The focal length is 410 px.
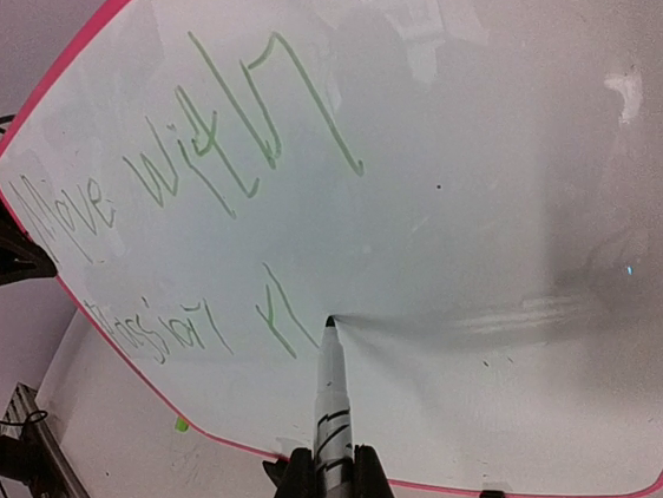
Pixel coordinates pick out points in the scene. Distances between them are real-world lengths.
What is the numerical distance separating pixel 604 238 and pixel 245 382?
0.180 metres

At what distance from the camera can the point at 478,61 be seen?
0.072 meters

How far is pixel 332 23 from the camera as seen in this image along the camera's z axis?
7.7 centimetres

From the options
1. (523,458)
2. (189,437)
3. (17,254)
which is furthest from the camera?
(189,437)

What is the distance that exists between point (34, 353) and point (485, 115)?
31.34 inches

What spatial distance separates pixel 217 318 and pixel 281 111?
10.5 cm

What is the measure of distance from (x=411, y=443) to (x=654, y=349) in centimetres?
12.3

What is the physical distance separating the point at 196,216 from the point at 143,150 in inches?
1.15

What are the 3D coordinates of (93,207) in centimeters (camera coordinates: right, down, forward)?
(-10.5, -1.9, 15.8)

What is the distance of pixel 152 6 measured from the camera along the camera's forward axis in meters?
0.088

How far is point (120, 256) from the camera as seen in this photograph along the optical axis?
0.571 feet

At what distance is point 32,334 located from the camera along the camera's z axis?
0.585 m

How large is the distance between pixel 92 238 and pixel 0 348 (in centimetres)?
61.6

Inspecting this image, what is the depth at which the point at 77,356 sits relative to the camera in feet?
1.801

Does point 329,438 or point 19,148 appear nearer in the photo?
point 329,438

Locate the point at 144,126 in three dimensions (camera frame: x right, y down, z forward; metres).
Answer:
(-0.060, -0.039, 0.117)

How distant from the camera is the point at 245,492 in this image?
0.962ft

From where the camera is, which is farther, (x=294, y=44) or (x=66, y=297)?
(x=66, y=297)

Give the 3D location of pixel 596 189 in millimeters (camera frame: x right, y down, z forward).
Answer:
(58, -13, 76)

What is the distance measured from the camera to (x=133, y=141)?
123 millimetres

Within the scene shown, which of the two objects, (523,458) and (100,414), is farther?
(100,414)

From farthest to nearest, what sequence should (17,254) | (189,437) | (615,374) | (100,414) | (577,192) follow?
(100,414)
(189,437)
(17,254)
(615,374)
(577,192)

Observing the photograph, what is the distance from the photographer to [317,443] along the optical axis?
0.091 meters
